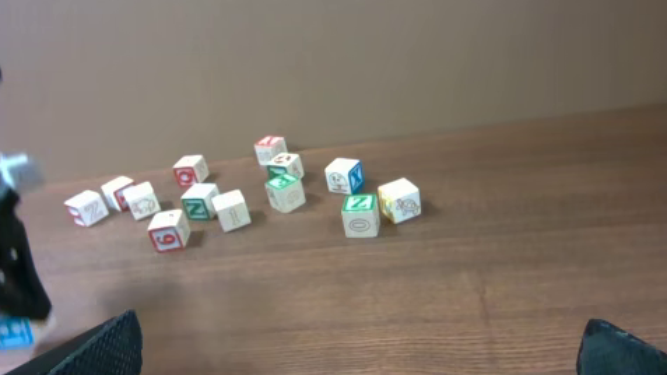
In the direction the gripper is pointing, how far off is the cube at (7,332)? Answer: That'd be 18.4 cm.
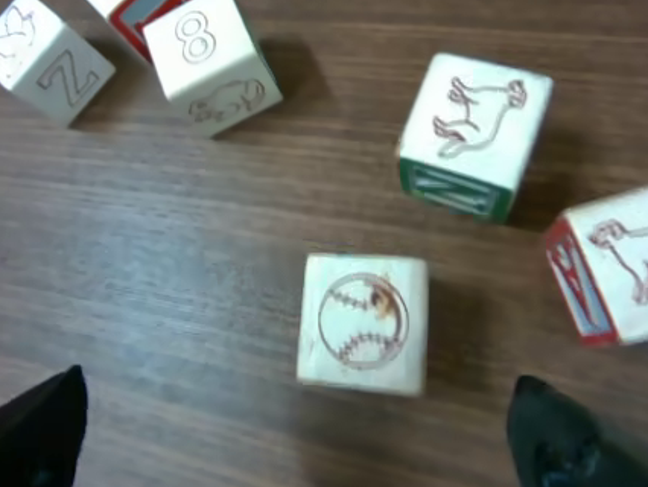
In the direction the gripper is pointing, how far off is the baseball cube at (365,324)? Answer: That'd be 2.2 cm.
